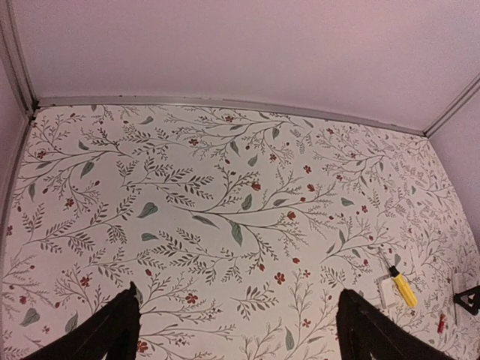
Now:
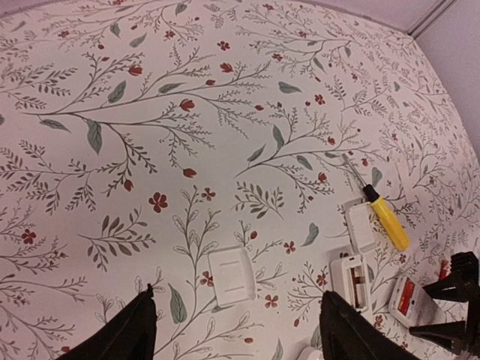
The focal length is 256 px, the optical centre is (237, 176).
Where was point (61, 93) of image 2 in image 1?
[205, 196]
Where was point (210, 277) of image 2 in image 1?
[307, 322]
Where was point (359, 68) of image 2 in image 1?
[388, 179]
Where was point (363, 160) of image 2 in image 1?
[389, 249]
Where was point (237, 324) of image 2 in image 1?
[320, 350]
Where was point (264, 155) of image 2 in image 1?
[335, 249]
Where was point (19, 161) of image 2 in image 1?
[178, 244]
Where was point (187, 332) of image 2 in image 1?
[293, 355]
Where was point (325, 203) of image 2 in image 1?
[367, 278]
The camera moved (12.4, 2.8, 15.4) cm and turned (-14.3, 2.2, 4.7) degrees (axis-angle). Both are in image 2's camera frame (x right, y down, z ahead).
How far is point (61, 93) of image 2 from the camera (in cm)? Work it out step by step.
Match in image 1: (205, 196)
Lens distortion: too large to triangulate
Estimated depth ≈ 21.8 cm
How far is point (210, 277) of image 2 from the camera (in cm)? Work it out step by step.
Match in image 1: (307, 322)
Lens distortion: too large to triangulate
Estimated depth ≈ 20.7 cm
